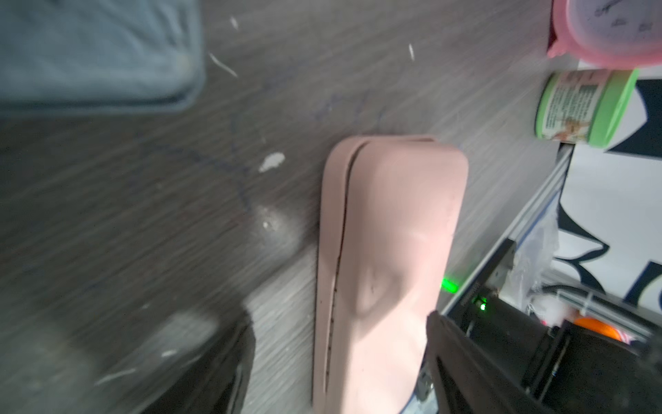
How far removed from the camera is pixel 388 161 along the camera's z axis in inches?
2.90

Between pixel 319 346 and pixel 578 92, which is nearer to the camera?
pixel 319 346

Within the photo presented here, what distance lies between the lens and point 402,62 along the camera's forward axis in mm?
105

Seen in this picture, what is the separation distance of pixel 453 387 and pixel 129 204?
0.12 metres

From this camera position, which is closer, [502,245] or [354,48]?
[354,48]

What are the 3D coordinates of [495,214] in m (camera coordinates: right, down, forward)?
(0.166, 0.015, 0.240)

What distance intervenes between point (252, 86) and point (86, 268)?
0.06 meters

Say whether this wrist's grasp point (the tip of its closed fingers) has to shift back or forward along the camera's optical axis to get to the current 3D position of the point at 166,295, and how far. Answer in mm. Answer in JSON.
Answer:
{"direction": "back", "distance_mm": 22}

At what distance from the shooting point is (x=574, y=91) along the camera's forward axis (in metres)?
0.21

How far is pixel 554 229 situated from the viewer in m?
0.44

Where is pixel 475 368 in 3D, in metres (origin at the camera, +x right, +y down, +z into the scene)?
(0.042, 0.047, 0.069)

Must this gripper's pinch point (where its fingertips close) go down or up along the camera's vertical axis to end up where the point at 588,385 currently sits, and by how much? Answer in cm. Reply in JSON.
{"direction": "down", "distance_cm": 7.3}

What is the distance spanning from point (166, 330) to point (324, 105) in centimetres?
9.1

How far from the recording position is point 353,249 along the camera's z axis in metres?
0.08

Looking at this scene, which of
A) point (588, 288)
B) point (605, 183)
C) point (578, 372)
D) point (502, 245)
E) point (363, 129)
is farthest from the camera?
point (588, 288)

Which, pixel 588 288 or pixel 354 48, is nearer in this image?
pixel 354 48

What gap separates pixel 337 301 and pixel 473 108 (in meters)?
0.14

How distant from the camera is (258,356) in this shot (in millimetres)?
103

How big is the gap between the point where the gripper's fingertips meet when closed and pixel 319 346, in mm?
30

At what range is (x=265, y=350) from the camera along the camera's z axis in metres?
0.10

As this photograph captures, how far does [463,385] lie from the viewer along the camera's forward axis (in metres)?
0.08

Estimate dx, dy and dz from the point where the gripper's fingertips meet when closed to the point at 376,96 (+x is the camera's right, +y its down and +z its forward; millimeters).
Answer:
(17, -93, 6)

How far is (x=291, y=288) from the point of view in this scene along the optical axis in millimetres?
104

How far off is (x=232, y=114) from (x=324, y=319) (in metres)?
0.09

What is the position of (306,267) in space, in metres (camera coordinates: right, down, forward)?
(-0.014, 0.029, 0.106)

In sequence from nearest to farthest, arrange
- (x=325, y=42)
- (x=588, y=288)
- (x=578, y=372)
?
(x=325, y=42) < (x=578, y=372) < (x=588, y=288)

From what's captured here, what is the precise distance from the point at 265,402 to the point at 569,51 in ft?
1.07
